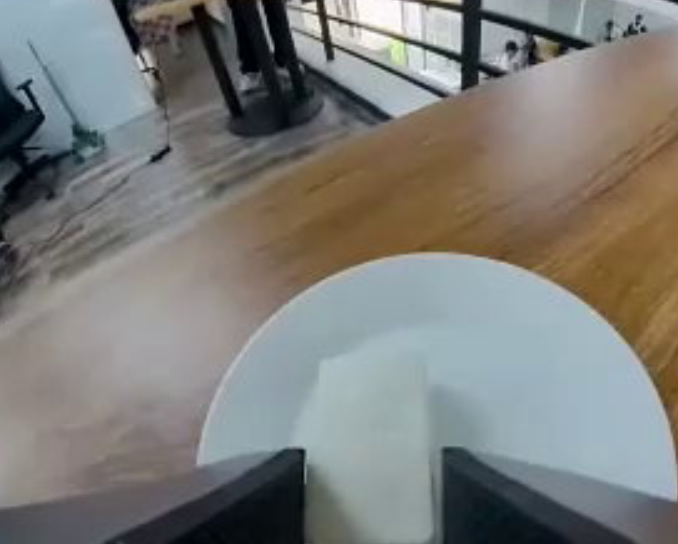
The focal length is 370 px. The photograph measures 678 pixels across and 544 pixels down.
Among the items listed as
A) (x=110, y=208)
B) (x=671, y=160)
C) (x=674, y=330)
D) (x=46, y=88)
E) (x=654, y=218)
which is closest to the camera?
(x=674, y=330)

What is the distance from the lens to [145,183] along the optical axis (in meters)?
1.80

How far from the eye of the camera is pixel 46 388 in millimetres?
160

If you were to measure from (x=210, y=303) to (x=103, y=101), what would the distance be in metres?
2.95

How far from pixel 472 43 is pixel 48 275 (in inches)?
76.09

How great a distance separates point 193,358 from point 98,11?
2931mm

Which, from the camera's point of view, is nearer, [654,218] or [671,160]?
[654,218]

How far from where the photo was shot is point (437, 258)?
14.8 centimetres

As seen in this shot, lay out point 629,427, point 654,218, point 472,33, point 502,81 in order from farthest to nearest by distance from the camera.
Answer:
point 472,33
point 502,81
point 654,218
point 629,427

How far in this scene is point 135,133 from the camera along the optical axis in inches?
89.84

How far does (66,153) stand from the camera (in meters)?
2.39

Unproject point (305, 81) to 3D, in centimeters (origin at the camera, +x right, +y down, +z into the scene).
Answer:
(-22.3, -119.5, 222.8)

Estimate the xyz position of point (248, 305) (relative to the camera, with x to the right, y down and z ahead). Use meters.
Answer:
(-0.041, 0.015, 0.167)

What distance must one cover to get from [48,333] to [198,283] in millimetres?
97

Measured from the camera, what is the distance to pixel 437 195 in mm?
189

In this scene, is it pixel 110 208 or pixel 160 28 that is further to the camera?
pixel 160 28

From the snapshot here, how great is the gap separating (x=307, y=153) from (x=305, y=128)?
24.9 centimetres

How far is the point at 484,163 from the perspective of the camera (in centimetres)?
19.9

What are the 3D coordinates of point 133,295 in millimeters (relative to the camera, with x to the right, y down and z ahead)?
(-108, 12, 187)

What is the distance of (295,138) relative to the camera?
1.78m

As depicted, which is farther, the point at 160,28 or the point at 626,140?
the point at 160,28

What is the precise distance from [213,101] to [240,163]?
0.98m

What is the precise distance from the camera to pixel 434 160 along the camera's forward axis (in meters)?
0.21
